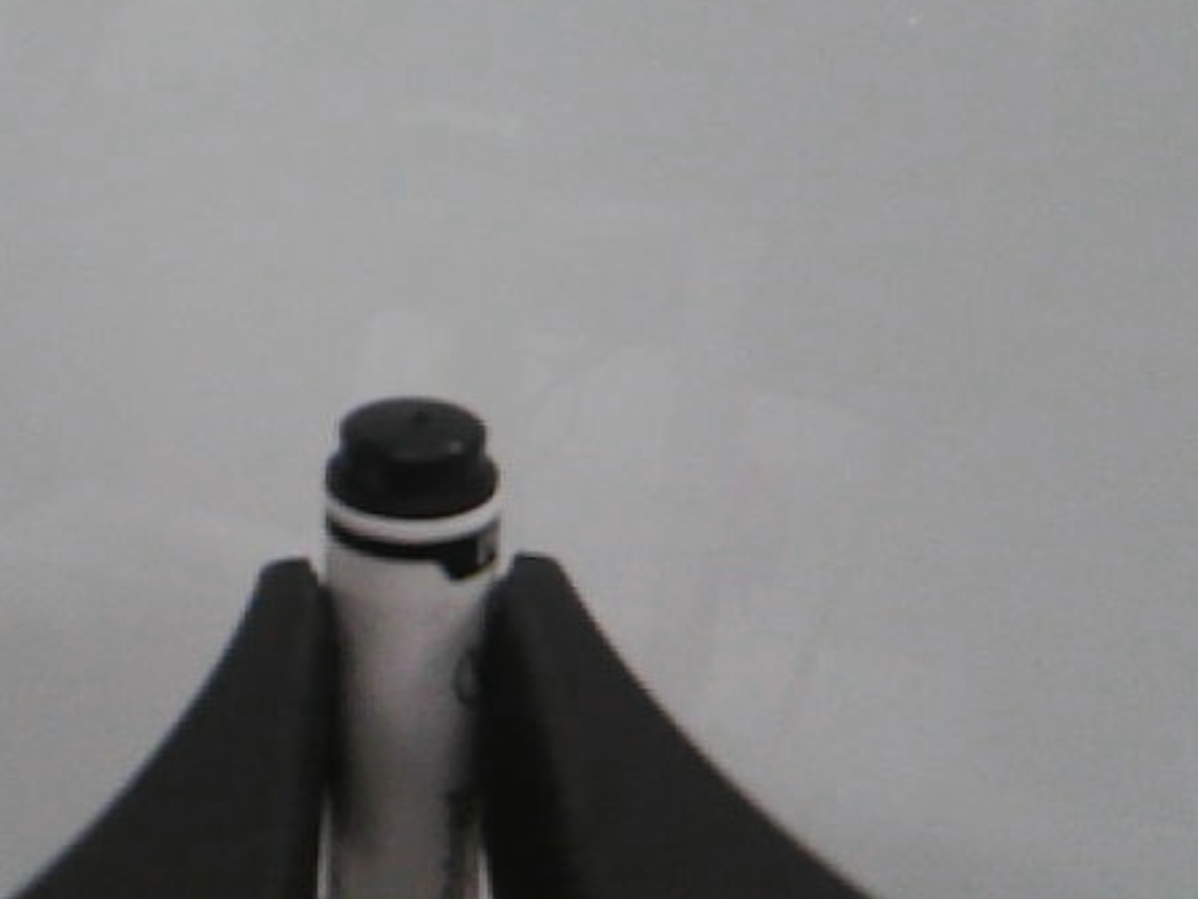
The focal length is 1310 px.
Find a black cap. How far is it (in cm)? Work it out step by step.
Pixel: (410, 461)
Edge pixels: (332, 458), (488, 458)
Size in pixels = 488 - 332 = 156 px
Physical size ≈ 1.4 cm
Distance = focal length · physical size / size in pixels = 1310 · 1.4 / 156 = 11.8 cm
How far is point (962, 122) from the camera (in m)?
0.20
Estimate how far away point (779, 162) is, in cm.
21.3
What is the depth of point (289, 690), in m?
0.09
